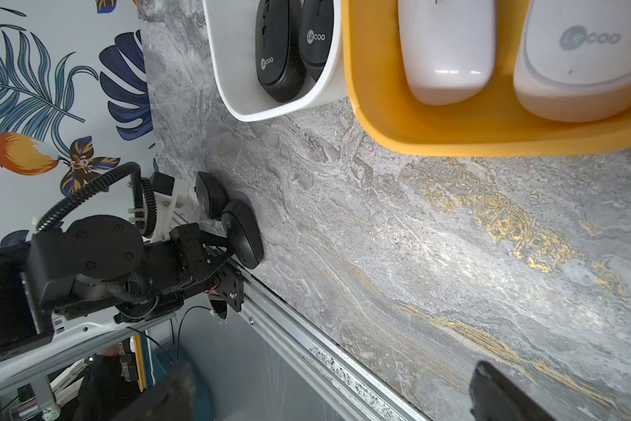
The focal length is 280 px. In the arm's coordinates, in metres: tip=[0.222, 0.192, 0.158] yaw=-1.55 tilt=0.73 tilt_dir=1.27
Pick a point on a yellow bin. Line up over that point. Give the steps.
Yellow bin: at (419, 128)
Where the gripper would land: (473, 250)
Offset right in the picture ≈ -0.030 m
Offset up in the picture ≈ 0.080 m
Picture right, in the arm's axes = (cos(yaw), sin(yaw)) = (cos(-1.55), sin(-1.55)) = (0.021, -1.000)
Picture up, in the arm's axes = (-sin(yaw), cos(yaw)) = (1.000, 0.021)
Move = offset right × picture right + offset up × picture up = -0.030 × (0.021, -1.000) + 0.080 × (1.000, 0.021) = (0.079, 0.032) m
Target = tip + move = (0.222, 0.192) + (0.079, 0.032) = (0.301, 0.224) m
Length of the move = √(0.079² + 0.032²) = 0.085 m
Lined up to begin with (within 0.02 m)? 0.085 ≥ 0.02, so no
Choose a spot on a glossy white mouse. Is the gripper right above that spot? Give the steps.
Glossy white mouse: at (447, 26)
Where the gripper would land: (473, 250)
Offset right in the picture ≈ -0.017 m
Offset up in the picture ≈ 0.130 m
Picture right, in the arm's axes = (cos(yaw), sin(yaw)) = (cos(-1.55), sin(-1.55)) = (0.021, -1.000)
Picture up, in the arm's axes = (-sin(yaw), cos(yaw)) = (1.000, 0.021)
Move = offset right × picture right + offset up × picture up = -0.017 × (0.021, -1.000) + 0.130 × (1.000, 0.021) = (0.130, 0.020) m
Target = tip + move = (0.222, 0.192) + (0.130, 0.020) = (0.352, 0.212) m
Length of the move = √(0.130² + 0.020²) = 0.132 m
Lined up (within 0.02 m)? 0.132 ≥ 0.02, so no
